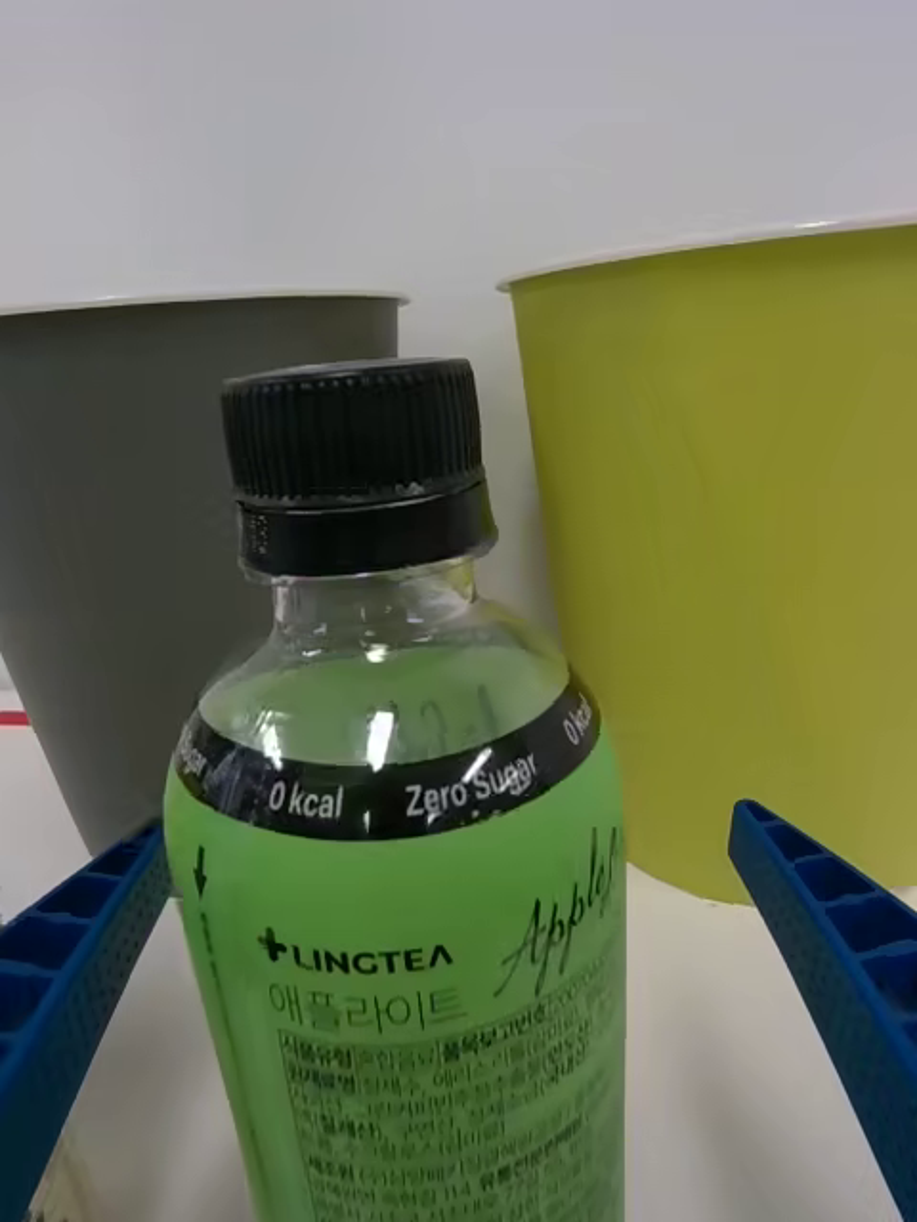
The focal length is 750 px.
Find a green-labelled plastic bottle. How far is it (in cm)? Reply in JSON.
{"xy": [409, 879], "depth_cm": 7.7}
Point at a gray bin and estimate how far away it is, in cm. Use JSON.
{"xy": [134, 518], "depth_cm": 23.4}
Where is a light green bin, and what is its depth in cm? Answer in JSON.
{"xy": [767, 537], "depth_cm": 22.1}
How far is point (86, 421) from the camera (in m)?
0.218
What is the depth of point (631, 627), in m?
0.261
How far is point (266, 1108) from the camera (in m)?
0.093
